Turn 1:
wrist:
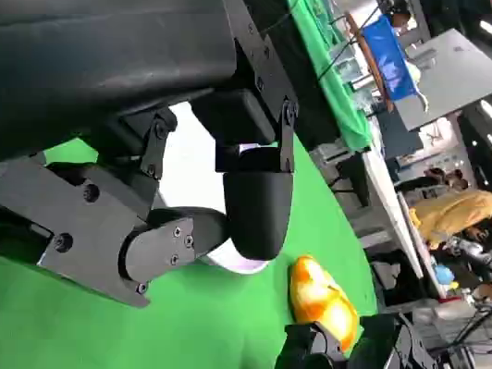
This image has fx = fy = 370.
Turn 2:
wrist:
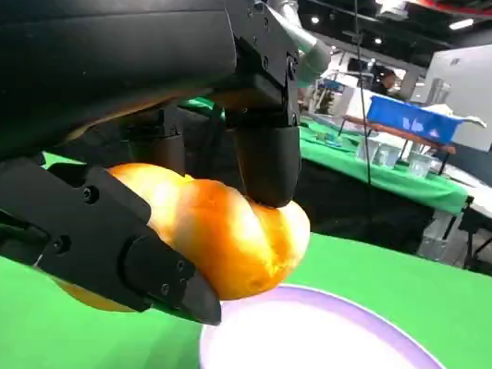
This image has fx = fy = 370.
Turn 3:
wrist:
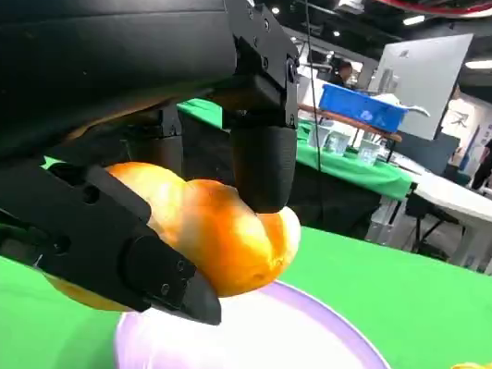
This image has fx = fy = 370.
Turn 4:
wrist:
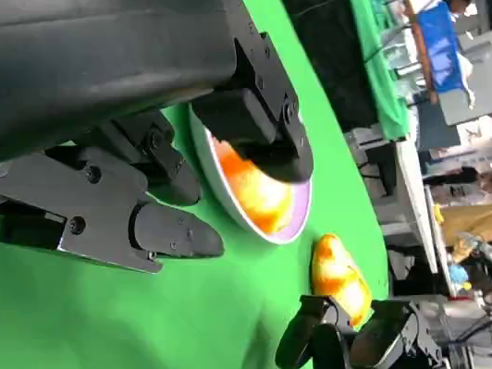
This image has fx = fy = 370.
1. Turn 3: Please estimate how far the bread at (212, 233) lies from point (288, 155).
About 0.041 meters.
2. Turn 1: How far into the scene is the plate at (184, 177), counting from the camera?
About 0.292 meters.
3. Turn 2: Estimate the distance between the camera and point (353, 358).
About 0.297 meters.
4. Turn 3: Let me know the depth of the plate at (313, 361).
About 0.281 meters.
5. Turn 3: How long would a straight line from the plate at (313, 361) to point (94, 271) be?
About 0.242 meters.
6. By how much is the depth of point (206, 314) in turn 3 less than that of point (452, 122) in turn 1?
4.934 meters.
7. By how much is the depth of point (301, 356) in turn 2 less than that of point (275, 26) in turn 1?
0.597 meters.
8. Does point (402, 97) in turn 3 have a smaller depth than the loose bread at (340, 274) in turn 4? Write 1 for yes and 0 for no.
0
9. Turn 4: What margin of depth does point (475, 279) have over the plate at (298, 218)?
About 2.289 meters.
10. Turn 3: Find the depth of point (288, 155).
About 0.137 meters.
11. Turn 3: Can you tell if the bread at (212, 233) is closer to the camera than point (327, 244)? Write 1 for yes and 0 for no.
1
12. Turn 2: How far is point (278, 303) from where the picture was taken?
About 0.328 meters.
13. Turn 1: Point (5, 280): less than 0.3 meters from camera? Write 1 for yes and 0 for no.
1
